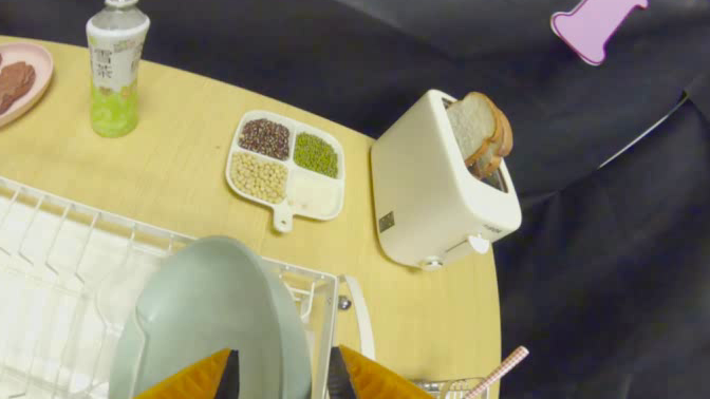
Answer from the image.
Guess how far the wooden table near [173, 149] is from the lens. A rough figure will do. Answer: about 15 inches
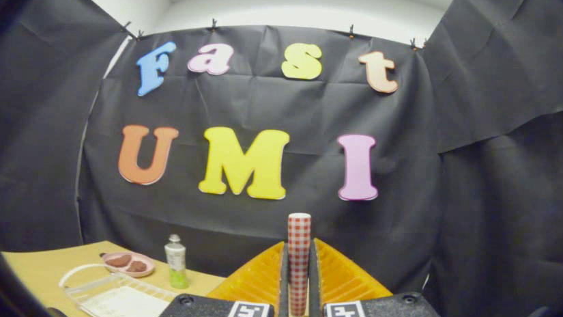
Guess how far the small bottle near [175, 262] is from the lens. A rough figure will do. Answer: about 21 inches
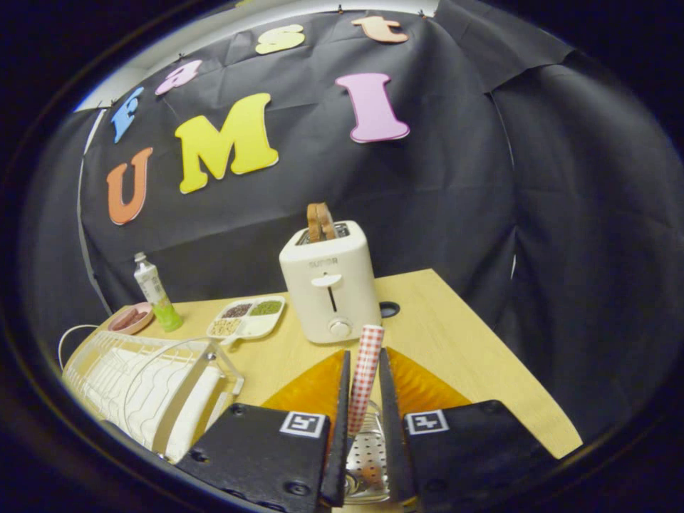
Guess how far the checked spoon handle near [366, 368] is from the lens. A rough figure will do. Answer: about 4 inches
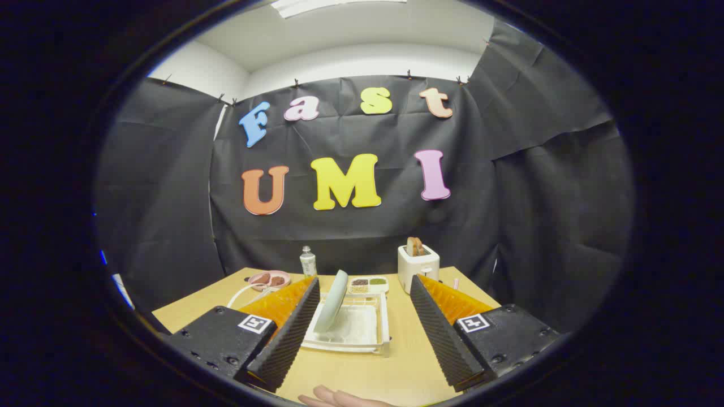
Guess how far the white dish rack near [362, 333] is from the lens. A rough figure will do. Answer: about 14 inches
